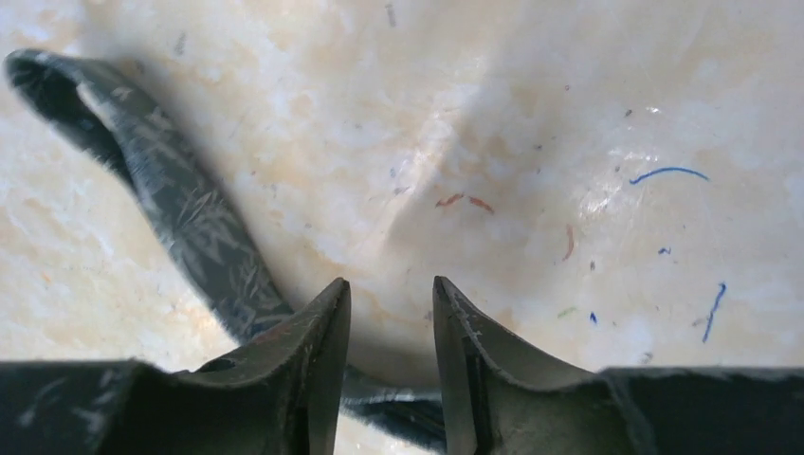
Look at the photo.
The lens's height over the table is 14.7 cm.
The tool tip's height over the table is 2.5 cm.
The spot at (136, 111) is 1.7 cm above the table.
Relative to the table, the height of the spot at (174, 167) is 1.7 cm.
